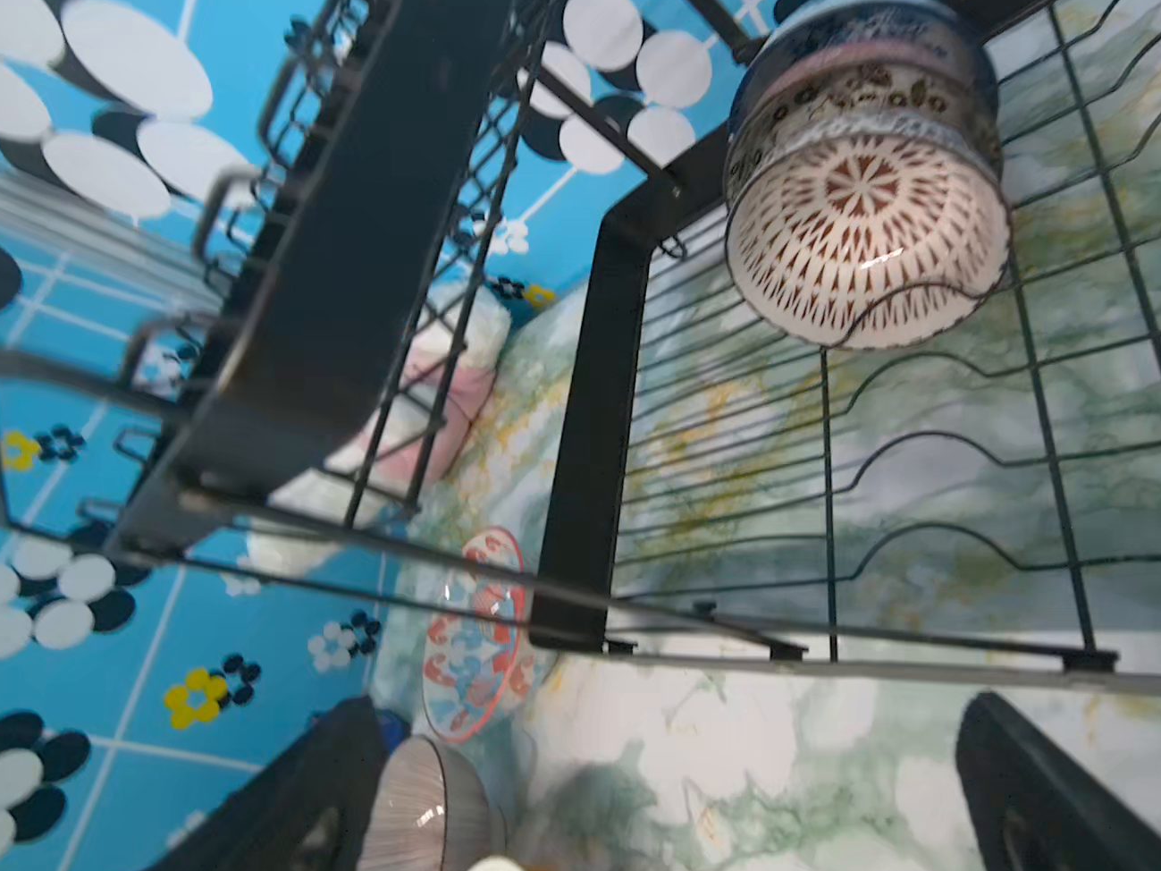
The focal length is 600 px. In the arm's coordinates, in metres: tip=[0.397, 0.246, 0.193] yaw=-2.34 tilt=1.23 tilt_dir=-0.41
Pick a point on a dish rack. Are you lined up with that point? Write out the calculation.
Dish rack: pixel (288, 386)
Where the gripper would land, going straight down: (1037, 794)
Gap right in the picture ≈ -0.006 m
Gap up in the picture ≈ 0.033 m
Picture right, in the arm's axes = (cos(yaw), sin(yaw)) = (cos(-2.34), sin(-2.34)) = (-0.696, -0.718)
Picture up, in the arm's axes = (-sin(yaw), cos(yaw)) = (0.718, -0.696)
Move = gap right × picture right + gap up × picture up = -0.006 × (-0.696, -0.718) + 0.033 × (0.718, -0.696) = (0.028, -0.019) m
New position = tip + move = (0.397, 0.246) + (0.028, -0.019) = (0.425, 0.227) m
Distance to move = √(0.028² + (-0.019)²) = 0.034 m
Lined up (within 0.02 m)? 0.034 ≥ 0.02, so no
